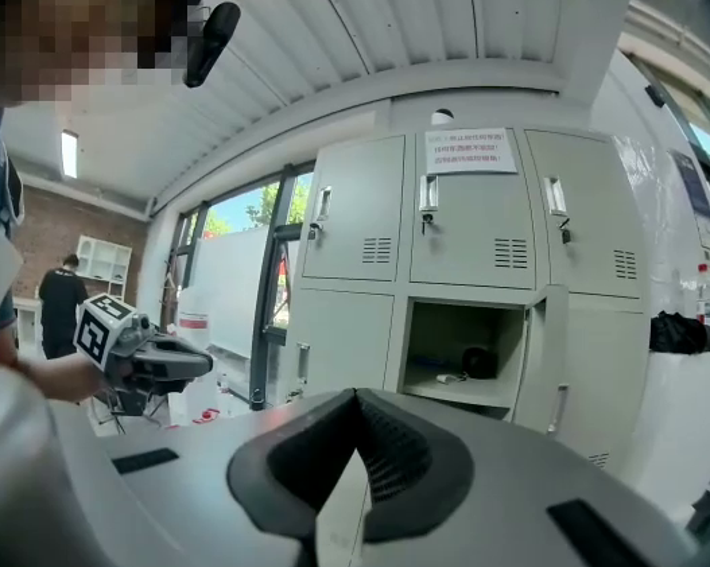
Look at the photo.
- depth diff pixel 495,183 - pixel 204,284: -183.2 cm
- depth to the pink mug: Can't see any pink mug
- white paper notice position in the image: 466,150
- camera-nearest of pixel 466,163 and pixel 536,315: Pixel 536,315
